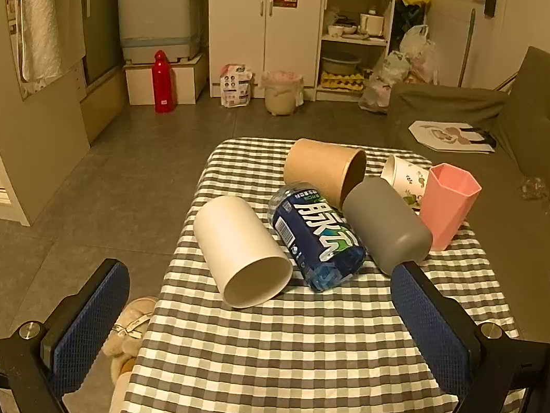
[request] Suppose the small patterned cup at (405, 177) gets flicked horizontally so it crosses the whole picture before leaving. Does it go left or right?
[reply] Left.
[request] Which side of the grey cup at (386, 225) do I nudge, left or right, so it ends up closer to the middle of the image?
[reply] Right.
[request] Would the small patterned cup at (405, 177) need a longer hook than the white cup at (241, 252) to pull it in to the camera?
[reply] Yes.
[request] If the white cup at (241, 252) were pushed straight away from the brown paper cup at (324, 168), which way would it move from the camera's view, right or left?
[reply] Left.
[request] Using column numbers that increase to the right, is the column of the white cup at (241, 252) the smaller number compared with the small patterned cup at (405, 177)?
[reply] Yes.
